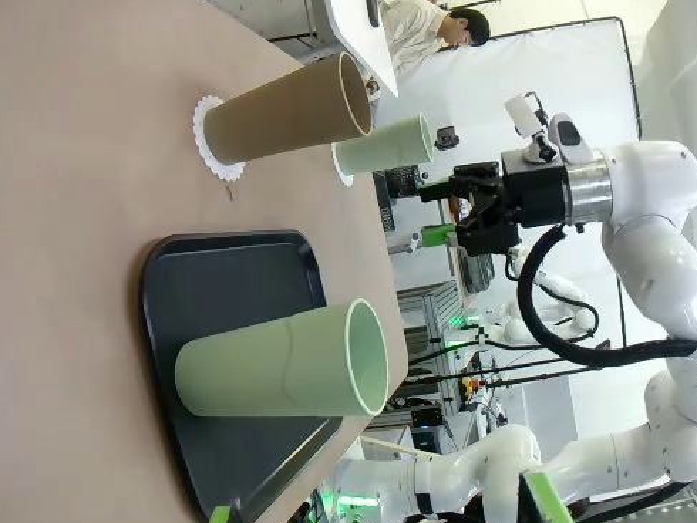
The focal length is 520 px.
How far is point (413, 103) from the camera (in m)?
3.108
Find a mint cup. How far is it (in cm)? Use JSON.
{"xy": [279, 364], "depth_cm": 35.0}
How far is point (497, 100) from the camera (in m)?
3.024
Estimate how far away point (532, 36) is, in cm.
289.0
